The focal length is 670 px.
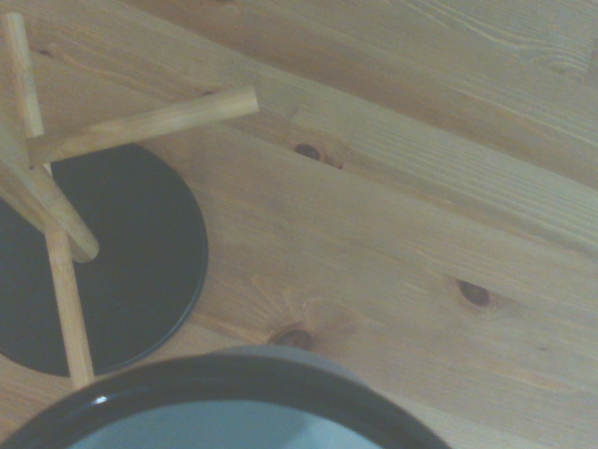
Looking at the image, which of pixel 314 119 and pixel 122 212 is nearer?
pixel 122 212

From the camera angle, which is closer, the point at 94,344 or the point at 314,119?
the point at 94,344

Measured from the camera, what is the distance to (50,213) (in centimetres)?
28.4

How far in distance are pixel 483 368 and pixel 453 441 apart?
0.182ft

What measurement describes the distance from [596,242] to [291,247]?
9.39 inches

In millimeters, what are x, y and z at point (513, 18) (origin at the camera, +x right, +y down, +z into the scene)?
(172, -166, 542)

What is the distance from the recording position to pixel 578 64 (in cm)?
54.7

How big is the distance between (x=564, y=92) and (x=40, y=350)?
0.43 m

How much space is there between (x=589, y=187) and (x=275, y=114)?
0.25 metres

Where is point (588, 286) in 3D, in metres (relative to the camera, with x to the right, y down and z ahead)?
(0.219, 0.047, 0.513)

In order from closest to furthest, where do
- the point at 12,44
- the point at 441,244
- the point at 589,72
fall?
the point at 12,44, the point at 441,244, the point at 589,72

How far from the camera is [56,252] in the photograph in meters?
0.31

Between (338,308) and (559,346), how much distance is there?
16.9 centimetres

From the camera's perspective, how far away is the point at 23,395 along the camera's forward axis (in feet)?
1.38

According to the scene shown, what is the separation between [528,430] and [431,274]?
0.13 m

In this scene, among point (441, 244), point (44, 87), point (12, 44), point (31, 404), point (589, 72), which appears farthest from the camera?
point (589, 72)

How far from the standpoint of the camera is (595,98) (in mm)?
544

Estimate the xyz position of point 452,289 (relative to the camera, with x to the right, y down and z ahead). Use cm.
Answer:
(11.1, 4.8, 49.1)

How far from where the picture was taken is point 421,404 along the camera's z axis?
0.47 metres

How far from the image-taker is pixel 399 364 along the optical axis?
47.3 cm

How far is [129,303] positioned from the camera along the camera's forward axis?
43.2 cm

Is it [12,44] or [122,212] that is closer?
[12,44]

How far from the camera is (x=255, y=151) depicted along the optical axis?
0.48 m
